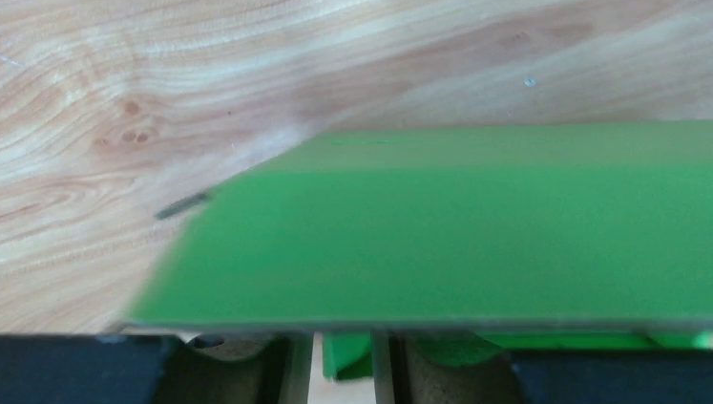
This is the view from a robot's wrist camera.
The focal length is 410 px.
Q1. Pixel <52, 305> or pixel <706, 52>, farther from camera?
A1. pixel <52, 305>

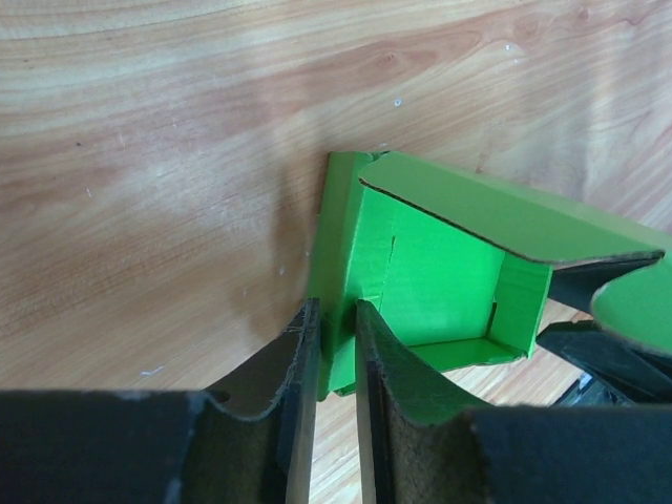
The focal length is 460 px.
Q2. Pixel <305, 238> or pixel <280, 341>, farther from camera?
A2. pixel <305, 238>

